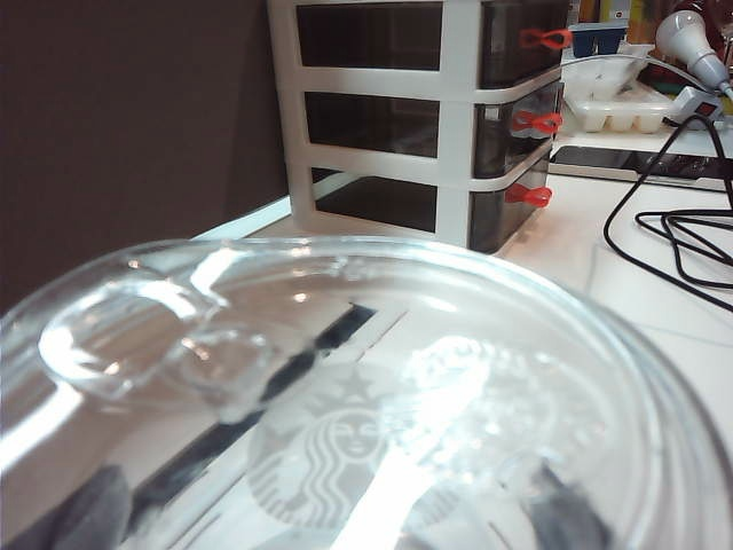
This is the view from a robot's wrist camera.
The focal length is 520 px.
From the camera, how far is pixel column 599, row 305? Approximately 28.7cm.
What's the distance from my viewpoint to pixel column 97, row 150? Approximately 26.8cm.
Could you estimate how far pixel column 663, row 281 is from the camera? Approximately 30.9cm.
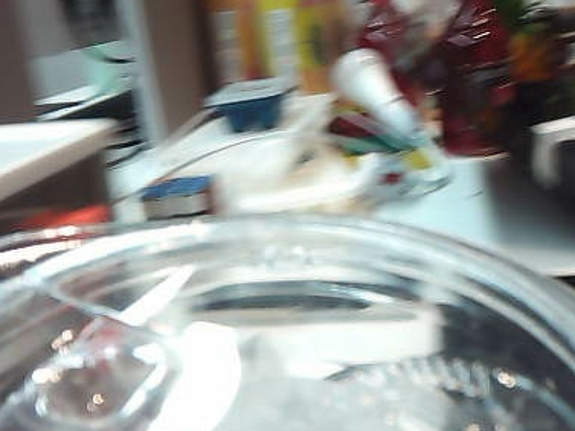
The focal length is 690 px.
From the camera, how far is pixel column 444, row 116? Approximately 80.0cm.
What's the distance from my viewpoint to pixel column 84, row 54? Approximately 116.3cm.
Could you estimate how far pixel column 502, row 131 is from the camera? Approximately 80.5cm.
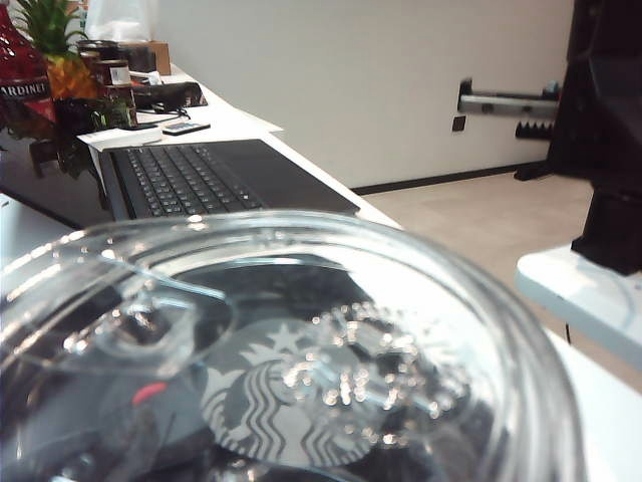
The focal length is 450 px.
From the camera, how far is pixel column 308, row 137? Approximately 221.5cm.
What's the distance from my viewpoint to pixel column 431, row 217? Approximately 248.8cm.
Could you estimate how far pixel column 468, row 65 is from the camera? Approximately 249.6cm.
